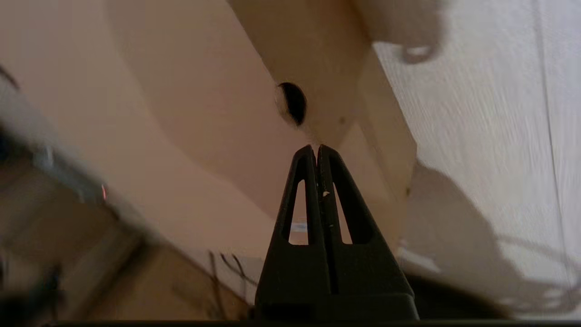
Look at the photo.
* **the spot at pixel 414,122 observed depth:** 282 millimeters
